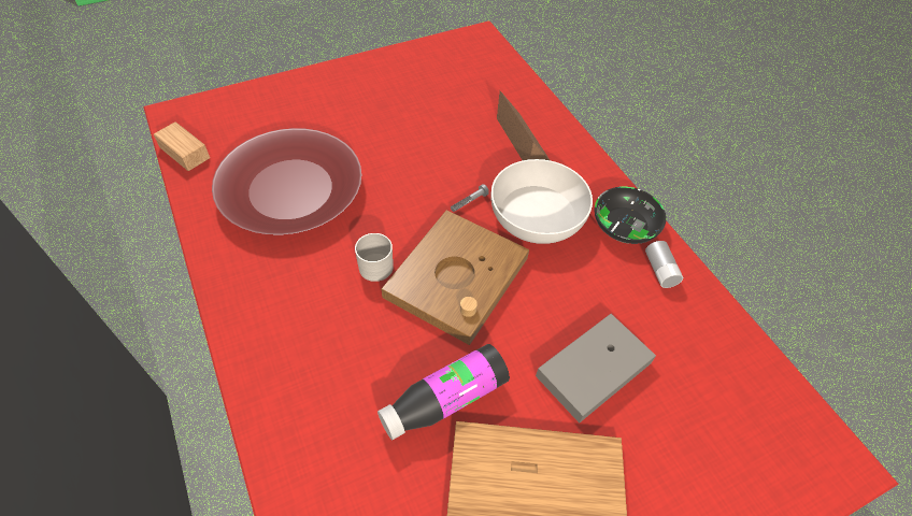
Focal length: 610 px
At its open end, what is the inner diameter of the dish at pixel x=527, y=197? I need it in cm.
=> 11.8 centimeters.
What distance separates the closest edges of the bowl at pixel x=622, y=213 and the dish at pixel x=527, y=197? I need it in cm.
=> 0.7 centimeters.
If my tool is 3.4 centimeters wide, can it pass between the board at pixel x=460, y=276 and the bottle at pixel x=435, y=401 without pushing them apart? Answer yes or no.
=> No.
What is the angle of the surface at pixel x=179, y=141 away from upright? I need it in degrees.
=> 90 deg.
